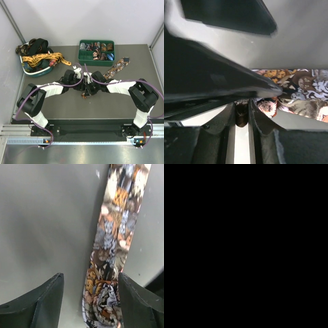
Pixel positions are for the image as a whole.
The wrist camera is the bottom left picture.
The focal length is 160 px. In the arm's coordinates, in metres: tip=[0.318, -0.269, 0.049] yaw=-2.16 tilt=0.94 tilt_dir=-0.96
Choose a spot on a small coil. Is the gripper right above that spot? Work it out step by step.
Small coil: at (101, 315)
Where the gripper would land: (78, 273)
Offset right in the image ≈ 0.018 m
Offset up in the image ≈ -0.043 m
Image right, in the arm's axes = (cos(yaw), sin(yaw)) = (cos(-2.16), sin(-2.16)) = (-0.556, -0.831)
Image up, in the arm's axes = (-sin(yaw), cos(yaw)) = (0.831, -0.556)
Move = offset right × image right + offset up × image up = 0.018 × (-0.556, -0.831) + (-0.043) × (0.831, -0.556) = (-0.046, 0.009) m
New position = tip + move = (0.318, -0.269) + (-0.046, 0.009) = (0.272, -0.260) m
Length of the move = √((-0.046)² + 0.009²) = 0.047 m
Lined up (within 0.02 m)? 0.047 ≥ 0.02, so no
